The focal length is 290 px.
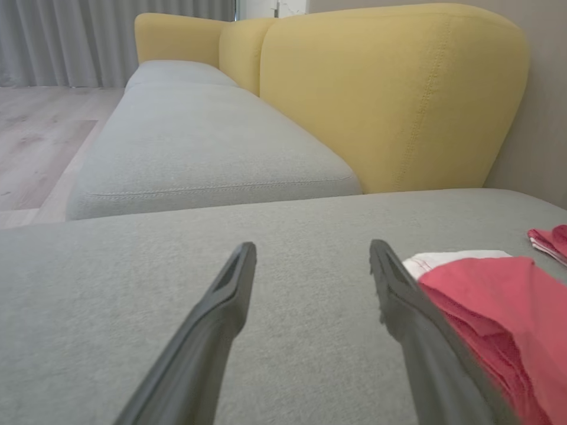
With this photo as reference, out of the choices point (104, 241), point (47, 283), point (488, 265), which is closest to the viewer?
point (488, 265)

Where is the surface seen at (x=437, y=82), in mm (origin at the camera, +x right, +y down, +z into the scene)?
(287, -243, 520)

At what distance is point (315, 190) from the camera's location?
0.59 m

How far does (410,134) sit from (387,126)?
56mm

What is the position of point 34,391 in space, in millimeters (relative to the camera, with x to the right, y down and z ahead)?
(-143, 103, 166)

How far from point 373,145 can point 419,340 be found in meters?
0.64

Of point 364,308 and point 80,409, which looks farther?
point 364,308

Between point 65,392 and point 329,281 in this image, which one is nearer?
point 65,392

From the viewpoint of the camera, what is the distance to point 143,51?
2.41 m

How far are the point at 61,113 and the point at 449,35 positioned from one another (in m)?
2.51

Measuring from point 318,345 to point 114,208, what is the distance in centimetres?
41.5

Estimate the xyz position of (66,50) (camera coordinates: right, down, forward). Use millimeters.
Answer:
(-2066, -1548, 2908)

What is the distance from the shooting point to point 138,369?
18.0 cm

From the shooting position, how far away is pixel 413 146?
1.899 feet

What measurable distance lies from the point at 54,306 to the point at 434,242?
35.8 centimetres

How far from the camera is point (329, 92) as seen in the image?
0.83 metres

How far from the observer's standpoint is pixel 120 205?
0.48 m

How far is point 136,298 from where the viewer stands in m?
0.23

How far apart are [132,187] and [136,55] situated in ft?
10.91

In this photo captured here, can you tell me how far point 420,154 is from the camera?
58.3 cm

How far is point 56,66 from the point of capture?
2.95 meters

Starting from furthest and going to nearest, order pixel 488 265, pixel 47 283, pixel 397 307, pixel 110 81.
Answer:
pixel 110 81 > pixel 47 283 > pixel 488 265 > pixel 397 307

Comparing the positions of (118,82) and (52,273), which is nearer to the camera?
(52,273)
